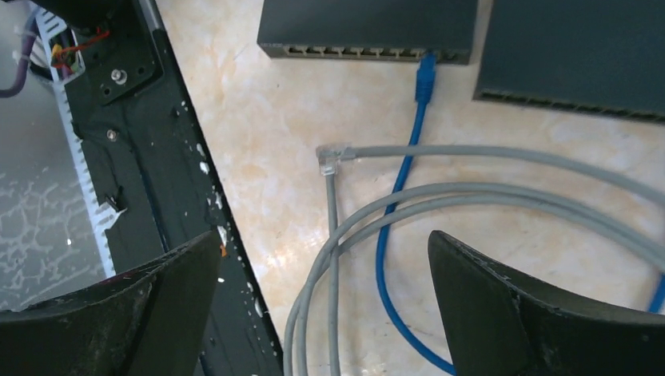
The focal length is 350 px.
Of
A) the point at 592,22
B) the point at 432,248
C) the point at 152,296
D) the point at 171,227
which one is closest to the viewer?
the point at 152,296

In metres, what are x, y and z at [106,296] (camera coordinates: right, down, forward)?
(-0.052, 0.025, 0.079)

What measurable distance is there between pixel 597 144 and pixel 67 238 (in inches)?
17.17

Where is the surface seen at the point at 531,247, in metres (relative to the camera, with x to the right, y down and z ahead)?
(0.133, 0.039, 0.227)

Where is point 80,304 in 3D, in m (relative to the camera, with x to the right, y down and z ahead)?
(-0.053, 0.025, 0.072)

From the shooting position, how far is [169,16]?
0.323m

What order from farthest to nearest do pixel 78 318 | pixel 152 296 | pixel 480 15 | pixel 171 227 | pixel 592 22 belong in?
pixel 171 227 → pixel 480 15 → pixel 592 22 → pixel 152 296 → pixel 78 318

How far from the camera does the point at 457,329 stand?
114mm

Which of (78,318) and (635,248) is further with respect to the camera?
(635,248)

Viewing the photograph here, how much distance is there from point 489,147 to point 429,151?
0.041 meters

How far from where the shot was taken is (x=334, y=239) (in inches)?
10.04

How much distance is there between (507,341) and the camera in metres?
0.082

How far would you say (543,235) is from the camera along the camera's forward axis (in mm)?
226

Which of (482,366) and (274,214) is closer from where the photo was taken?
(482,366)

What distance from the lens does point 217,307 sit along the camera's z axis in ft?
0.909

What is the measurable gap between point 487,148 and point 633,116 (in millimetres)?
87

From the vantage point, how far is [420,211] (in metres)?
0.244

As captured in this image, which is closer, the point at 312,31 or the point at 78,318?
the point at 78,318

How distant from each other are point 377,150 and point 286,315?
14.4 centimetres

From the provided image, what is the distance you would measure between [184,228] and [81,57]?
0.205 meters

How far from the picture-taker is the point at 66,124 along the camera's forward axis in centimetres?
33.4

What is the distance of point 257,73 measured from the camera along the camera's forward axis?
29.3 centimetres

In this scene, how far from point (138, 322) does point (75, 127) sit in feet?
1.065
